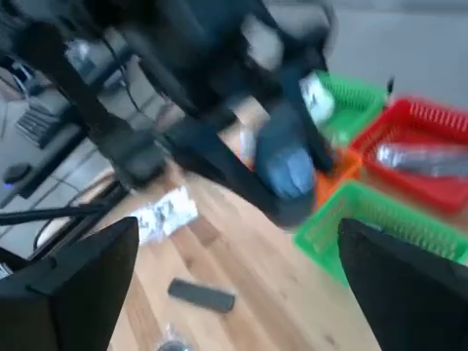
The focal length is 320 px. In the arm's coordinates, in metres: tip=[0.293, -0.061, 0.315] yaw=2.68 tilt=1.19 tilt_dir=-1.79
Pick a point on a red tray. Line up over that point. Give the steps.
Red tray: pixel (443, 155)
Going straight down, the gripper lands: below the image
Gap right in the image ≈ 0.161 m
Gap up in the image ≈ 0.244 m
Image right, in the arm's axes = (cos(yaw), sin(yaw)) = (cos(2.68), sin(2.68)) = (-0.895, 0.445)
Image up, in the arm's axes = (-sin(yaw), cos(yaw)) = (-0.445, -0.895)
Move = gap right × image right + gap up × image up = 0.161 × (-0.895, 0.445) + 0.244 × (-0.445, -0.895) = (-0.253, -0.147) m
Goal = tip + move = (0.293, -0.061) + (-0.253, -0.147) = (0.040, -0.208) m
Length of the move = √((-0.253)² + (-0.147)²) = 0.293 m
Lined up before moving (within 0.02 m)? 0.293 ≥ 0.02, so no
